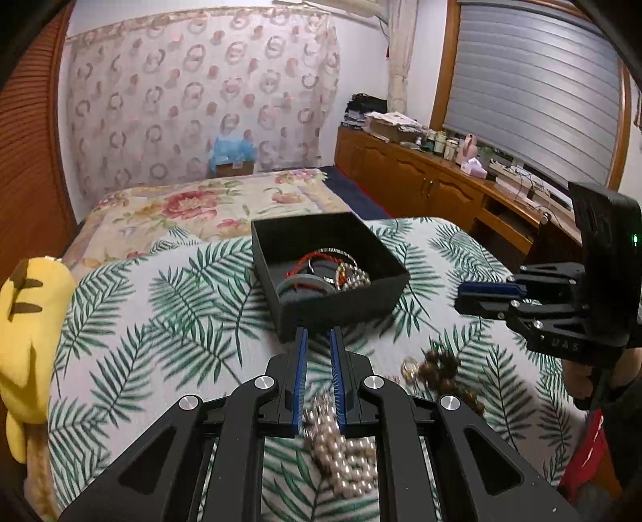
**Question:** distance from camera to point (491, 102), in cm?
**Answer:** 110.5cm

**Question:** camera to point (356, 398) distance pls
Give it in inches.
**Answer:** 2.9in

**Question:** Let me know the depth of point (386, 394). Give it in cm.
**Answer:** 7.2cm

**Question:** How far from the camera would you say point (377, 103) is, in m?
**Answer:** 1.760m

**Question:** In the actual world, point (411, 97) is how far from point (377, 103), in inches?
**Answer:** 12.5in

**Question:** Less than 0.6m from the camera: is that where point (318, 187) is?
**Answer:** no

